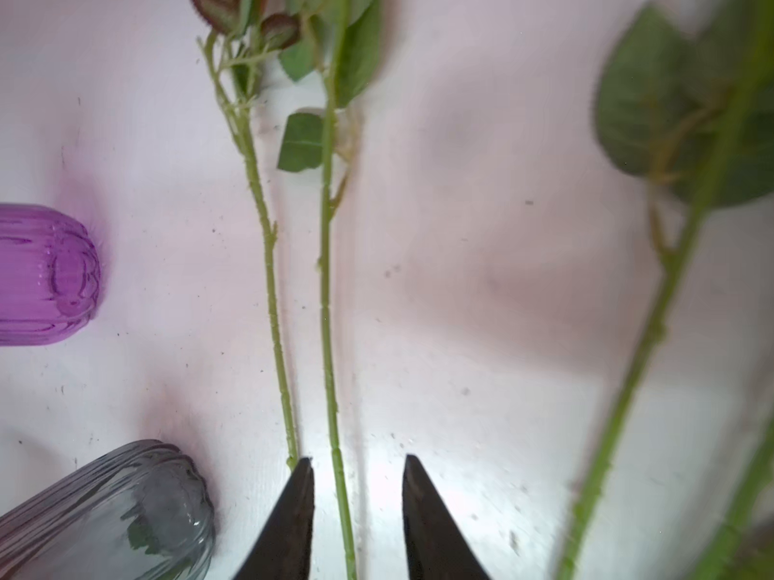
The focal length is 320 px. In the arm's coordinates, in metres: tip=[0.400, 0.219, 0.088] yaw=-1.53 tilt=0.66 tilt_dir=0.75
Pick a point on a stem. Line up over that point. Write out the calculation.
Stem: at (710, 182)
Going straight down, the gripper lands at: (413, 401)
Error right in the image ≈ 0.100 m
Error up in the image ≈ 0.083 m
Image right, in the arm's axes = (cos(yaw), sin(yaw)) = (cos(-1.53), sin(-1.53)) = (0.041, -0.999)
Image up, in the arm's axes = (-sin(yaw), cos(yaw)) = (0.999, 0.041)
Move = error right · image right + error up · image up = 0.100 · (0.041, -0.999) + 0.083 · (0.999, 0.041) = (0.087, -0.096) m
New position = tip + move = (0.400, 0.219) + (0.087, -0.096) = (0.487, 0.123) m
Distance to move = √(0.087² + (-0.096)²) = 0.130 m
Already lined up (within 0.02 m)? 0.130 ≥ 0.02, so no
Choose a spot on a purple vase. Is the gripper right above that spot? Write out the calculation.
Purple vase: at (1, 264)
Going straight down, the gripper lands at: (413, 401)
Error right in the image ≈ -0.264 m
Error up in the image ≈ 0.069 m
Image right, in the arm's axes = (cos(yaw), sin(yaw)) = (cos(-1.53), sin(-1.53)) = (0.041, -0.999)
Image up, in the arm's axes = (-sin(yaw), cos(yaw)) = (0.999, 0.041)
Move = error right · image right + error up · image up = -0.264 · (0.041, -0.999) + 0.069 · (0.999, 0.041) = (0.058, 0.267) m
New position = tip + move = (0.400, 0.219) + (0.058, 0.267) = (0.458, 0.486) m
Distance to move = √(0.058² + 0.267²) = 0.273 m
Lined up (within 0.02 m)? 0.273 ≥ 0.02, so no
